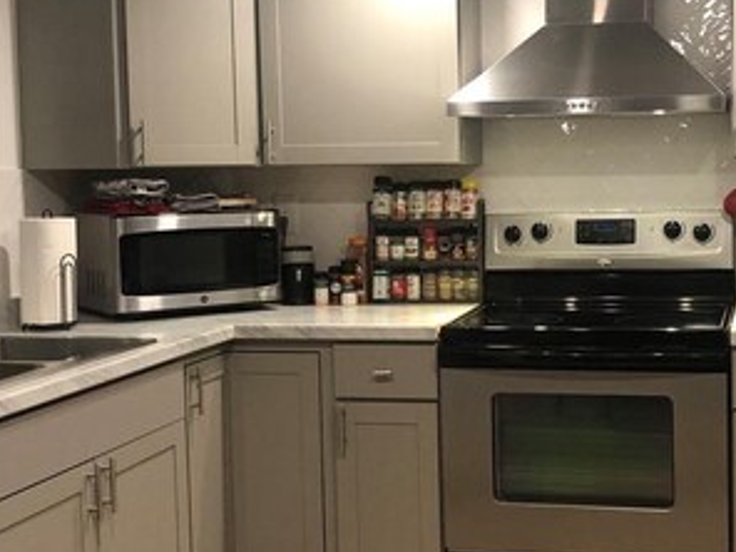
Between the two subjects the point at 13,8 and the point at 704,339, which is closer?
the point at 704,339

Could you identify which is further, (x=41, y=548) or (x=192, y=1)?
(x=192, y=1)

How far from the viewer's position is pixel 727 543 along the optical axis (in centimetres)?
328

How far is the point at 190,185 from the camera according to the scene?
435 cm

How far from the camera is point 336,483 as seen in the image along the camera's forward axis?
3.64 meters

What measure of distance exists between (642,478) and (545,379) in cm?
37

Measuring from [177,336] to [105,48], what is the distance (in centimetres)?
96

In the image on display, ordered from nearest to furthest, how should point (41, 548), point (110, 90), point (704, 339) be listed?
point (41, 548)
point (704, 339)
point (110, 90)

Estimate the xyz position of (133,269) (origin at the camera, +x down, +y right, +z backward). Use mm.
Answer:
(-18, -677, -3761)

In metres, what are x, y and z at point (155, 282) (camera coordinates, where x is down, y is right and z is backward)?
(0.02, -0.62, -3.81)

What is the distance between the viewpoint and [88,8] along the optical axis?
3.84 m

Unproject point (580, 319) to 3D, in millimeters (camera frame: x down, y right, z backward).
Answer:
(127, 619, -3637)

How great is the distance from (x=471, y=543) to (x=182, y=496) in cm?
80

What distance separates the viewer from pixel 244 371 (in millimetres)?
3669

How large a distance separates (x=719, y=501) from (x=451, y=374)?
80cm

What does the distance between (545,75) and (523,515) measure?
4.11 ft

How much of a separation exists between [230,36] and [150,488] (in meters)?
1.45

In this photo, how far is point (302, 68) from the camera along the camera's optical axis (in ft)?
12.9

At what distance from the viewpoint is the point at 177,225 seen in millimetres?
3821

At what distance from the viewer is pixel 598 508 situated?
337 cm

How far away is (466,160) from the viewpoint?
12.9ft

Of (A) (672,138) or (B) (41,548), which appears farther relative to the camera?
(A) (672,138)

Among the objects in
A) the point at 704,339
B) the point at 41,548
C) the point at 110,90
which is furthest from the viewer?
the point at 110,90
